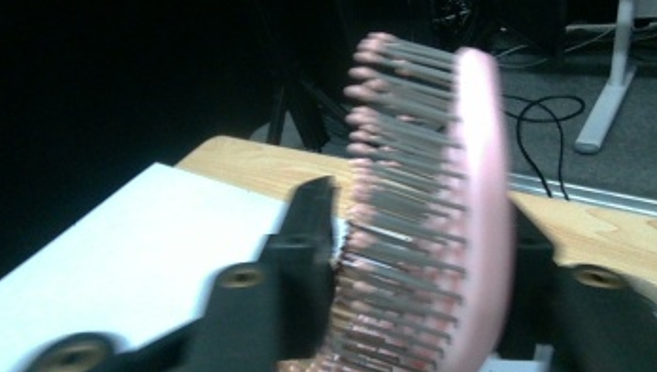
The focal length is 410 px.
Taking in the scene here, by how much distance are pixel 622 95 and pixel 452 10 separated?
700mm

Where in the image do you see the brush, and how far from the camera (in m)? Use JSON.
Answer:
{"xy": [446, 248], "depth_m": 0.069}

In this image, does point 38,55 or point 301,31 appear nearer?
point 38,55

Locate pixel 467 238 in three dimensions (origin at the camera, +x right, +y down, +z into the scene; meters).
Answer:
(0.023, 0.009, 0.065)

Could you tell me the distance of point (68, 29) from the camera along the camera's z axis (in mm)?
1017

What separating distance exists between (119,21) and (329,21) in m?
0.595

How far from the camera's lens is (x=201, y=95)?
1.332 m

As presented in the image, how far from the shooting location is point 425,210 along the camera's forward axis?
0.072 metres

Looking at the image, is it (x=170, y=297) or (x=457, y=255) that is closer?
(x=457, y=255)

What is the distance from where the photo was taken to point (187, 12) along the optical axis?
4.077ft

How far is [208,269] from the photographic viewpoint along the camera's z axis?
375mm

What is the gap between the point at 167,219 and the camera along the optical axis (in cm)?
45.9

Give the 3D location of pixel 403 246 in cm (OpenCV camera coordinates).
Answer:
(1.3, 1.1, 7.2)

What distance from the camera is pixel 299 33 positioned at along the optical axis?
1.412 metres

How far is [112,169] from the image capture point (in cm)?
115.0

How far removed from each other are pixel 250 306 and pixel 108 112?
1.219 meters
